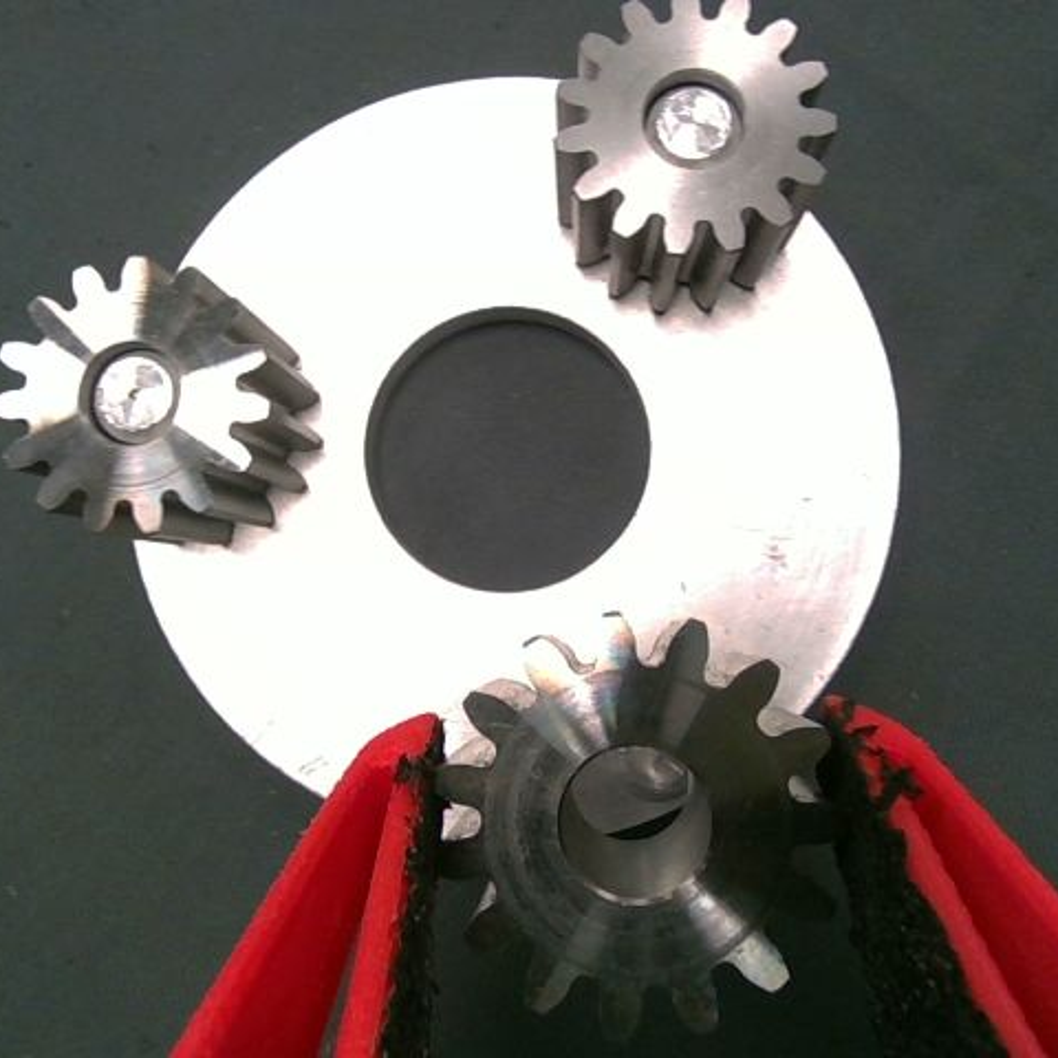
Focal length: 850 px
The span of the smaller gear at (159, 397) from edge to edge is 4 cm.
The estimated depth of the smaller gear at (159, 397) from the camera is 13 cm.
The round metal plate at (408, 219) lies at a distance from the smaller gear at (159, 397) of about 6 cm.
